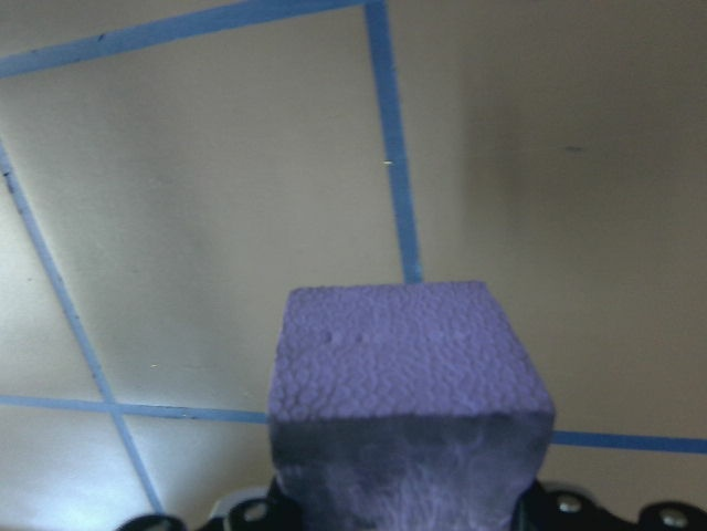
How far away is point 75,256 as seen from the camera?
12.59 inches

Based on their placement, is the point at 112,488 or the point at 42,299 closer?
the point at 42,299

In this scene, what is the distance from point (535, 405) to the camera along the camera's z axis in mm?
103

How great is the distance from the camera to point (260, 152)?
0.836 feet

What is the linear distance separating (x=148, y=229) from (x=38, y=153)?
7.6cm

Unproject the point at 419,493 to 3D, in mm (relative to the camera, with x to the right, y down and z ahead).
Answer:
(13, 48, 108)

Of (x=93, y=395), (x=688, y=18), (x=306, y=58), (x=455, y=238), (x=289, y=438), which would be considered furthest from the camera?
(x=93, y=395)

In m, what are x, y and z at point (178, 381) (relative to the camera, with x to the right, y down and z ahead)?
(-0.122, 0.079, 0.346)

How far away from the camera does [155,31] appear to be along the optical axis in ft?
0.792

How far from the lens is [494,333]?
0.124 metres

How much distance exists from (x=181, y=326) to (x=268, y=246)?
9.2cm

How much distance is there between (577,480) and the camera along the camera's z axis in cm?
29.6

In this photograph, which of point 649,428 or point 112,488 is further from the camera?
point 112,488

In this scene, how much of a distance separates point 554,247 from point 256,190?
0.149m

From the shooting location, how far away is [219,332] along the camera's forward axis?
1.037 ft

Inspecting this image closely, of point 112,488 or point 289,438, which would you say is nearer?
point 289,438

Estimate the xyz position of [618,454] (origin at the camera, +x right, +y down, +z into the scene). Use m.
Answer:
(0.143, 0.104, 0.280)

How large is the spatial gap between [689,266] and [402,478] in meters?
0.188

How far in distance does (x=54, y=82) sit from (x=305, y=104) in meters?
0.140

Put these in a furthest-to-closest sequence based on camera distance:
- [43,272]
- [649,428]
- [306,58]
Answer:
[43,272], [649,428], [306,58]

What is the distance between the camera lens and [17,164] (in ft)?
0.981

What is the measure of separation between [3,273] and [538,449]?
368 millimetres

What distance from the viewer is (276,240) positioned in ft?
0.904
